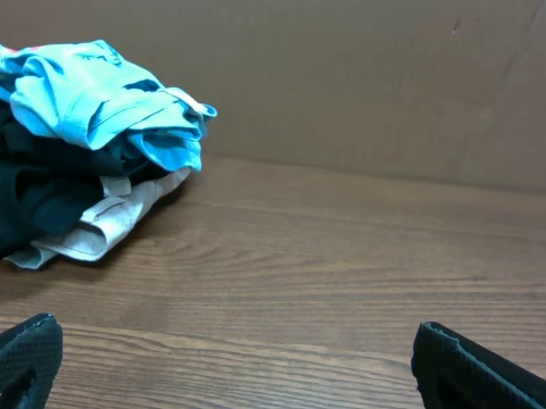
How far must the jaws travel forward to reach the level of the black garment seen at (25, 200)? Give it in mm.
189 mm
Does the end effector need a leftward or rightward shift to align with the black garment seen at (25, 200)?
Left
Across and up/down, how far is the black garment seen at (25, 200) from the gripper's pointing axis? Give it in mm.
168 mm left, 51 mm down
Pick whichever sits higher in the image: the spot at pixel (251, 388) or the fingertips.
The fingertips
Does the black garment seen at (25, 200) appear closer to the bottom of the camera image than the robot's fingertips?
No
